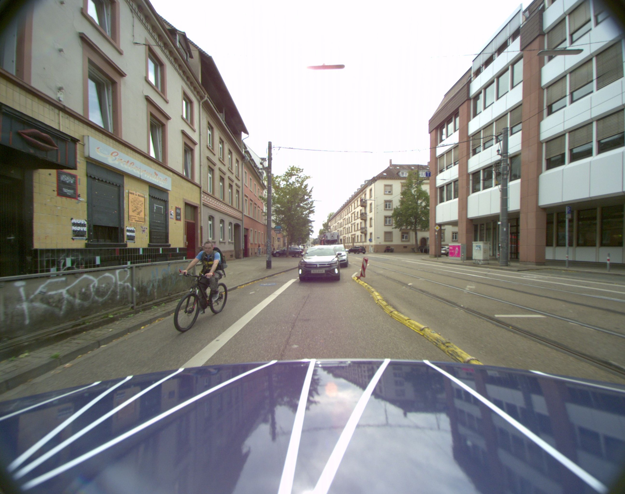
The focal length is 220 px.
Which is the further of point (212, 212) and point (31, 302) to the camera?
point (212, 212)

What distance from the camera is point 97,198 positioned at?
724 centimetres

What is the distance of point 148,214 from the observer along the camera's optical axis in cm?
961

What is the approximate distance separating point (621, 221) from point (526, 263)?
233 inches

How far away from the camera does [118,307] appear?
4.36 meters

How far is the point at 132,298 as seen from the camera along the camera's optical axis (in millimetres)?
4687

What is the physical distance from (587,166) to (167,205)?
21.8m

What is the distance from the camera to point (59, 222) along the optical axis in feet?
19.9

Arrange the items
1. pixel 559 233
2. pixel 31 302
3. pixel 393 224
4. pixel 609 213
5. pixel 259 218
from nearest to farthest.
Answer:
pixel 31 302 → pixel 609 213 → pixel 559 233 → pixel 259 218 → pixel 393 224

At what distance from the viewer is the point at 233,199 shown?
20.9 meters

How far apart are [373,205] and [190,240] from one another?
3904 cm

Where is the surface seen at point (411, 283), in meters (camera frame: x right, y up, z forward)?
(4.09, -1.42, 9.19)

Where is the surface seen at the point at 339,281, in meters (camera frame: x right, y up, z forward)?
(1.11, -1.39, 9.41)

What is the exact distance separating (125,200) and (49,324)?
21.7ft

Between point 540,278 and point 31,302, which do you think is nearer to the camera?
point 31,302

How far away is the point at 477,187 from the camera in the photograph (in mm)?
20349

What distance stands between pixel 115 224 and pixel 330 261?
8.04 m

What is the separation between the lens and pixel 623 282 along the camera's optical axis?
9366 mm

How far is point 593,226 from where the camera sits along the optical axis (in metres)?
16.3

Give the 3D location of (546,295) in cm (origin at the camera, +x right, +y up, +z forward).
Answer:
(743, -146, 701)

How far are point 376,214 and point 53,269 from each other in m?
43.8

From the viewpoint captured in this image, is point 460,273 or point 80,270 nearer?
point 80,270

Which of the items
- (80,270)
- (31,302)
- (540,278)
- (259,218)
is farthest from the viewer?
(259,218)
